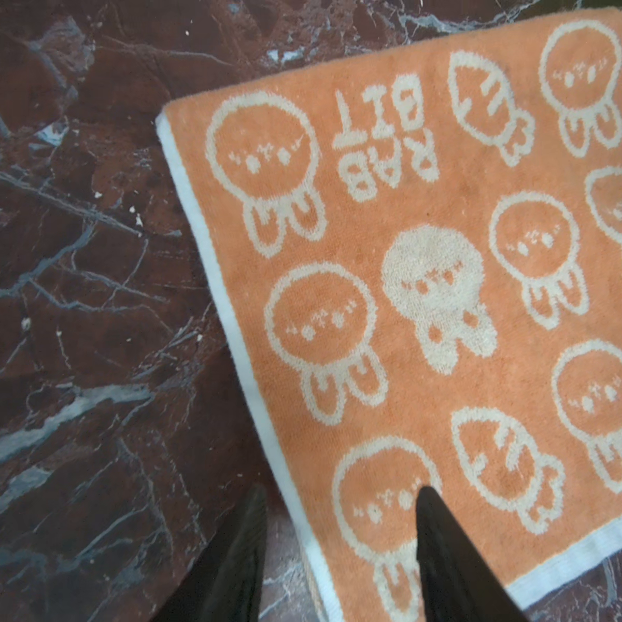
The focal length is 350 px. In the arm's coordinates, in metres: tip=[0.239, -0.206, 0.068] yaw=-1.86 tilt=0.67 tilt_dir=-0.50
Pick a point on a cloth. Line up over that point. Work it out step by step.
Cloth: at (487, 335)
Where the gripper would land: (317, 464)
Offset right in the picture ~ 0.081 m
Offset up in the picture ~ 0.051 m
Picture right, in the arm's axes = (cos(yaw), sin(yaw)) = (cos(-1.86), sin(-1.86)) = (-0.285, -0.958)
Picture up, in the arm's axes = (-sin(yaw), cos(yaw)) = (0.958, -0.285)
Move = offset right * picture right + offset up * picture up = 0.081 * (-0.285, -0.958) + 0.051 * (0.958, -0.285) = (0.026, -0.092) m
Target = tip + move = (0.239, -0.206) + (0.026, -0.092) = (0.265, -0.298) m
Length of the move = sqrt(0.026**2 + (-0.092)**2) = 0.096 m
Lined up to begin with (within 0.02 m)? 0.096 >= 0.02, so no
